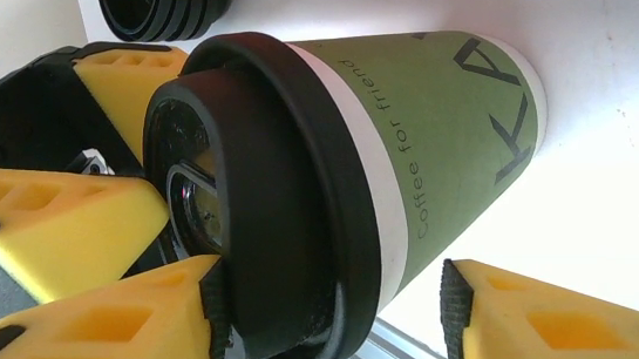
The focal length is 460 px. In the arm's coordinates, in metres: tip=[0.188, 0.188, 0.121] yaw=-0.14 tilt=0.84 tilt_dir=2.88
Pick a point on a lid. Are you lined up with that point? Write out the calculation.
Lid: at (277, 185)
Spot straight below the gripper: (338, 278)
Error right in the image ≈ -0.008 m
Error up in the image ≈ 0.021 m
Image right, in the arm's axes = (cos(yaw), sin(yaw)) = (cos(-0.14), sin(-0.14)) = (0.990, -0.140)
Image up, in the arm's axes = (-sin(yaw), cos(yaw)) = (0.140, 0.990)
Move = error right × image right + error up × image up = -0.008 × (0.990, -0.140) + 0.021 × (0.140, 0.990) = (-0.005, 0.022) m
New position = tip + move = (0.188, 0.188) + (-0.005, 0.022) = (0.183, 0.210) m
Distance to move = √((-0.005)² + 0.022²) = 0.023 m
Lined up (within 0.02 m)? 0.023 ≥ 0.02, so no
